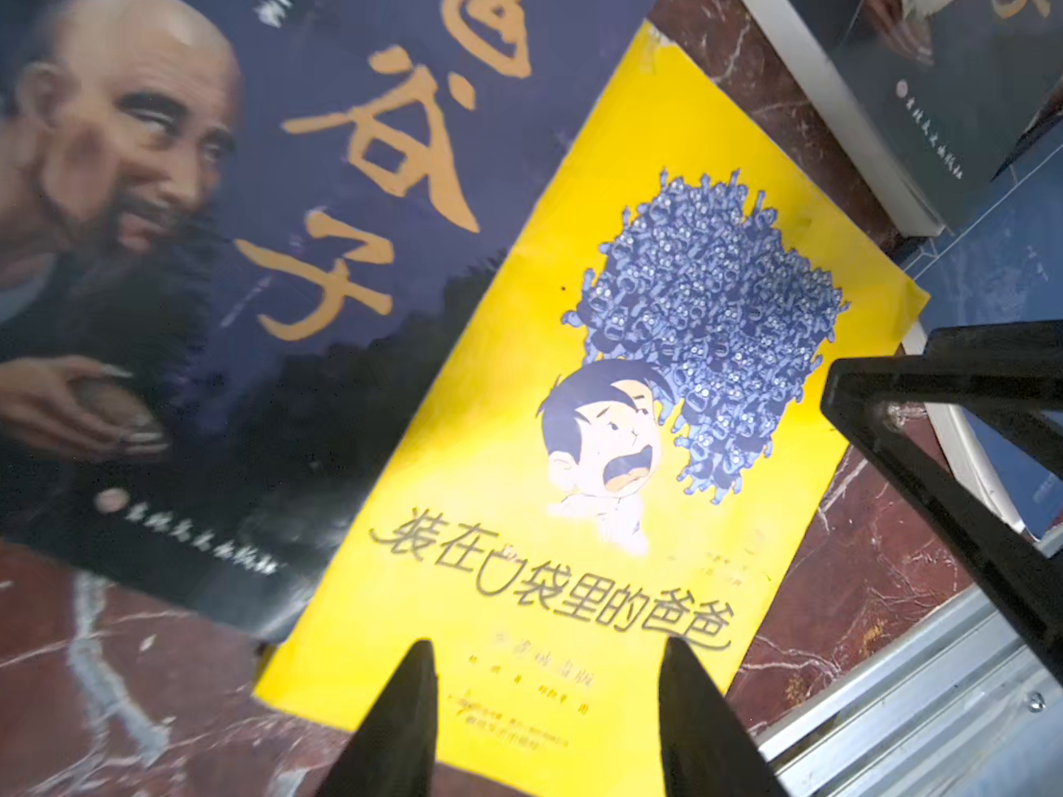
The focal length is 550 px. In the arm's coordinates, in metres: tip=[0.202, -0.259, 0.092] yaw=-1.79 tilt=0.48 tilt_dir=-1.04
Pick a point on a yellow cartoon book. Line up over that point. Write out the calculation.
Yellow cartoon book: pixel (570, 458)
Going straight down, the gripper lands at: (462, 497)
Offset right in the image ≈ 0.034 m
Offset up in the image ≈ 0.008 m
Image right, in the arm's axes = (cos(yaw), sin(yaw)) = (cos(-1.79), sin(-1.79)) = (-0.217, -0.976)
Image up, in the arm's axes = (-sin(yaw), cos(yaw)) = (0.976, -0.217)
Move = offset right · image right + offset up · image up = 0.034 · (-0.217, -0.976) + 0.008 · (0.976, -0.217) = (0.000, -0.035) m
Target = tip + move = (0.202, -0.259) + (0.000, -0.035) = (0.202, -0.294) m
Length of the move = √(0.000² + (-0.035)²) = 0.035 m
Lined up already (within 0.02 m)? 0.035 ≥ 0.02, so no
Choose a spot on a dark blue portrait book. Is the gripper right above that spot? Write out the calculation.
Dark blue portrait book: pixel (147, 162)
Going straight down, the gripper lands at: (462, 497)
Offset right in the image ≈ -0.070 m
Offset up in the image ≈ 0.087 m
Image right, in the arm's axes = (cos(yaw), sin(yaw)) = (cos(-1.79), sin(-1.79)) = (-0.217, -0.976)
Image up, in the arm's axes = (-sin(yaw), cos(yaw)) = (0.976, -0.217)
Move = offset right · image right + offset up · image up = -0.070 · (-0.217, -0.976) + 0.087 · (0.976, -0.217) = (0.100, 0.049) m
Target = tip + move = (0.202, -0.259) + (0.100, 0.049) = (0.302, -0.210) m
Length of the move = √(0.100² + 0.049²) = 0.111 m
Lined up (within 0.02 m)? 0.111 ≥ 0.02, so no
